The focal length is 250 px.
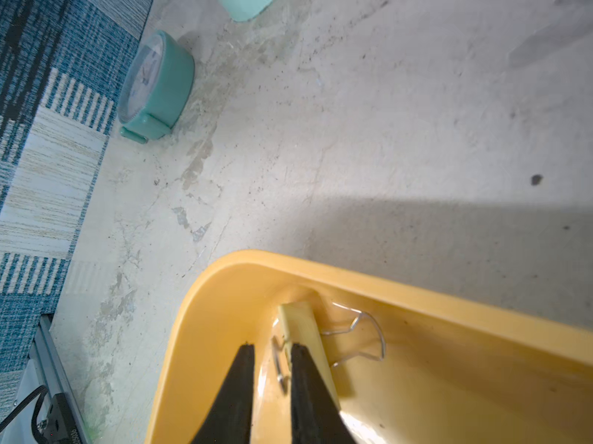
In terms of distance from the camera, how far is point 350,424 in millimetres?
130

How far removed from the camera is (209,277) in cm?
11.5

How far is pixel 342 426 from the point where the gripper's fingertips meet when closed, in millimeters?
39

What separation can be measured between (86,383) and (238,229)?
0.304m

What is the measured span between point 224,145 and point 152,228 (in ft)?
0.445

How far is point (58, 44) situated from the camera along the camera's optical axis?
412mm

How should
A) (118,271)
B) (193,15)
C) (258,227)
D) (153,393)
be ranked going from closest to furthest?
(258,227), (153,393), (118,271), (193,15)

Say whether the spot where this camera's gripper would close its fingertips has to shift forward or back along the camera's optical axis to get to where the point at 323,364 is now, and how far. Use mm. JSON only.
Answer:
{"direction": "forward", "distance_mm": 35}

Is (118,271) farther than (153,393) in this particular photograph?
Yes

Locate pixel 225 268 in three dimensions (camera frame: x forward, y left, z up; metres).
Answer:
(0.111, 0.033, -0.020)

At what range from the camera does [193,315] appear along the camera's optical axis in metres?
0.122

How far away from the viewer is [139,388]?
0.234m

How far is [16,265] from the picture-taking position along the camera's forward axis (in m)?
0.411

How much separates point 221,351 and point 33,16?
621 millimetres

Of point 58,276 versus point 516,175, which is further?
point 58,276

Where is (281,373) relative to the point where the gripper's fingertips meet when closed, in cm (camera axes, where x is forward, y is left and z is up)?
(5.8, 0.1, -3.6)

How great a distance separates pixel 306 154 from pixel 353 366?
12.8 centimetres

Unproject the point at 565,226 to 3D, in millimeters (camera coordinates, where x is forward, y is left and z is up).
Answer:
(108, -103, -1)

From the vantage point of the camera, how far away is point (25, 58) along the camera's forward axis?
0.380 meters

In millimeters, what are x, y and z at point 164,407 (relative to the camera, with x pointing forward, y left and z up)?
(119, 66, -87)

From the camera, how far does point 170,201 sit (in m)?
0.275

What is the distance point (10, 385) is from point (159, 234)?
510 millimetres

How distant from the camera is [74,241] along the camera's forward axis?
1.560ft

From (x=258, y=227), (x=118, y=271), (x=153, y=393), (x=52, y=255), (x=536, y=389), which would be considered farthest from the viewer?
(x=52, y=255)

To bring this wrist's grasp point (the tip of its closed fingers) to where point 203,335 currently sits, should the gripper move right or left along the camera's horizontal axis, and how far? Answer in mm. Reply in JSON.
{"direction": "left", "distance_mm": 40}

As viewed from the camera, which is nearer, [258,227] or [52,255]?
[258,227]

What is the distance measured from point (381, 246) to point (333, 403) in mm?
88
